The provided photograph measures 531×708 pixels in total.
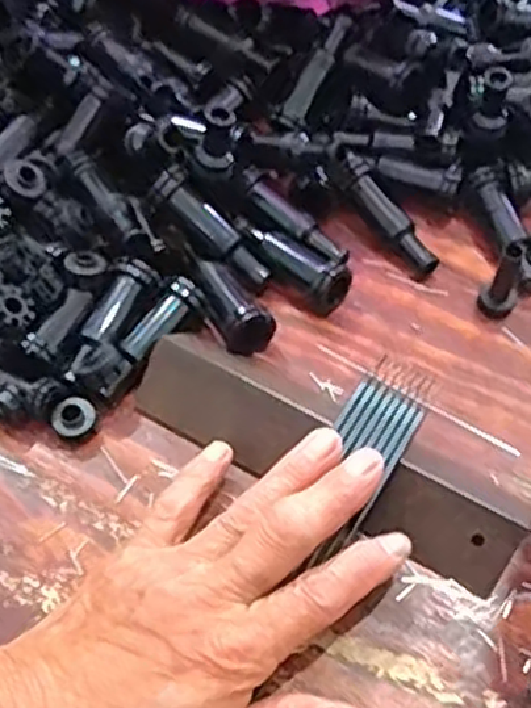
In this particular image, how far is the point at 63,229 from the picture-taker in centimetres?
43.9

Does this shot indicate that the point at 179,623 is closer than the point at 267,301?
Yes

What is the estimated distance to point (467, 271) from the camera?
1.481 ft

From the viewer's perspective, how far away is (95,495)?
378mm

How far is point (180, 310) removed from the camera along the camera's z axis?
1.366 feet

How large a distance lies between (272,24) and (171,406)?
227 millimetres

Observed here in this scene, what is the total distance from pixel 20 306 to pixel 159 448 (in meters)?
0.09

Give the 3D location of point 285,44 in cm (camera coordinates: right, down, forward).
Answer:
(1.3, -16.7, 51.5)

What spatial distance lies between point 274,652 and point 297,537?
0.140 feet

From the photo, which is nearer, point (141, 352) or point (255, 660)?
point (255, 660)

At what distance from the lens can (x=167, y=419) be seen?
39.9 cm

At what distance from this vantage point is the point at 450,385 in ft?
1.34

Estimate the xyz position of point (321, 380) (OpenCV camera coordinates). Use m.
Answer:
(0.026, 0.013, 0.413)

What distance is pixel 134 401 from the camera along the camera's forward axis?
40.1 cm

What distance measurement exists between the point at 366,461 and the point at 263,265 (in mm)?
133

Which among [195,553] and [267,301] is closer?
[195,553]

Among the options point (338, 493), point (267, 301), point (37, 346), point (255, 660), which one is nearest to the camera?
point (255, 660)

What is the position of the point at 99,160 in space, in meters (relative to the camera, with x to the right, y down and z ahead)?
(-0.080, -0.091, 0.457)

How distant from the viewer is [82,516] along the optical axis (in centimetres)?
37.2

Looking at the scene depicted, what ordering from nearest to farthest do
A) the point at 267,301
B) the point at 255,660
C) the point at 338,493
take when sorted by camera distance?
the point at 255,660, the point at 338,493, the point at 267,301

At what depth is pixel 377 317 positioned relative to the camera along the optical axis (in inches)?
17.17

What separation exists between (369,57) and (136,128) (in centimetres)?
13.3

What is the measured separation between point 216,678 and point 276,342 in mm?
179
